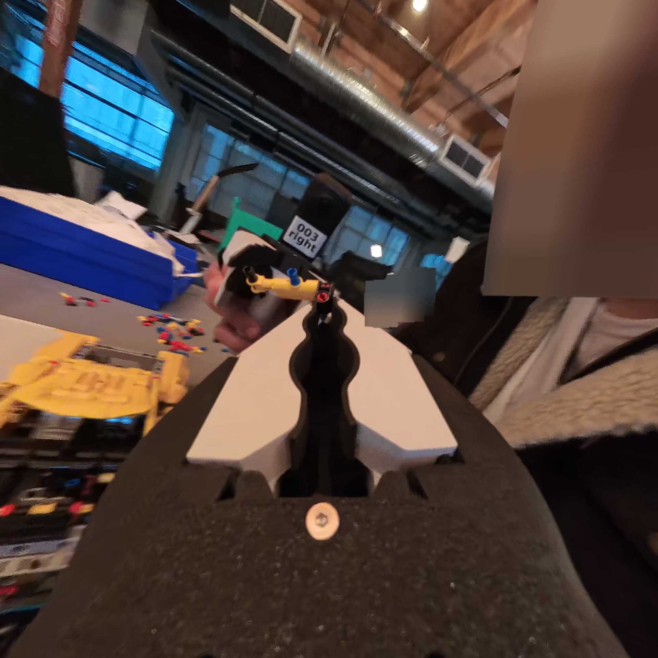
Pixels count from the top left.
the spot at pixel column 32, row 428 depth from viewpoint: 189 mm
the spot at pixel column 641, row 513 depth beyond the spot at pixel column 387, row 549: 124 mm
more remote of the spot at pixel column 123, row 88 and the spot at pixel column 623, row 537: the spot at pixel column 123, row 88
camera-to-spot at pixel column 101, row 474 distance: 170 mm
the spot at pixel column 17, row 107 distance from lens: 969 mm
d(the spot at pixel column 641, row 513, the spot at pixel column 387, row 549): 235 mm
